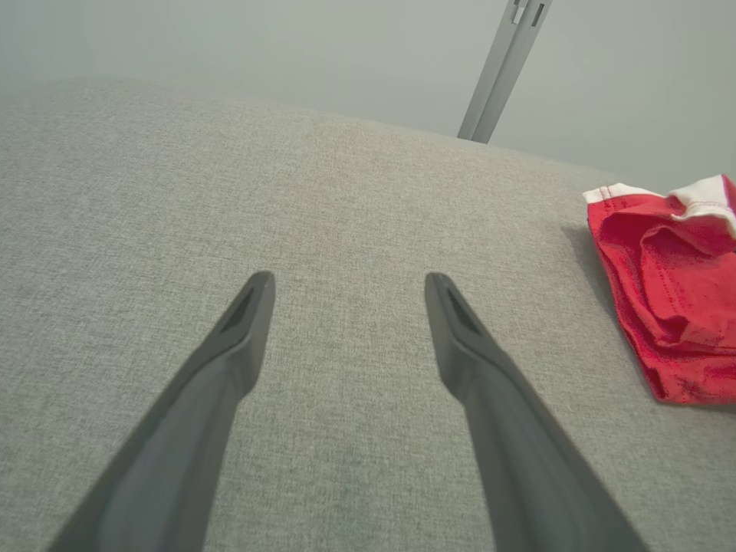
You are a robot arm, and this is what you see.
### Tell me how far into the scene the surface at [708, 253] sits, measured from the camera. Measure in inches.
9

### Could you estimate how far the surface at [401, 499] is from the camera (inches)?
6

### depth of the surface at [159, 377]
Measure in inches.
6

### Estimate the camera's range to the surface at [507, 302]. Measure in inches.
9

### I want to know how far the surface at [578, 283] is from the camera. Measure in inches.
10

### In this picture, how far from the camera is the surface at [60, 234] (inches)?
8

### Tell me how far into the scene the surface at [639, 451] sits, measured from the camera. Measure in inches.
7

